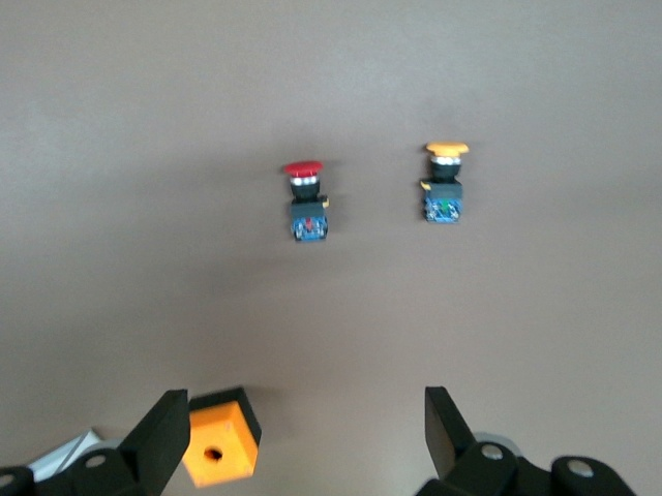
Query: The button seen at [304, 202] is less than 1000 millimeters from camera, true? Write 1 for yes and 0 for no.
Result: 1
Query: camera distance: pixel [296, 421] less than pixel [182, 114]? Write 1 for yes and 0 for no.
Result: 0
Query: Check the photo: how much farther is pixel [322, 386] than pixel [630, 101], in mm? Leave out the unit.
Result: 103
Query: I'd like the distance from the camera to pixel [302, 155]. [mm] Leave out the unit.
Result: 406
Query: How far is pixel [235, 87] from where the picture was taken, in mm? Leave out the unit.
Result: 385
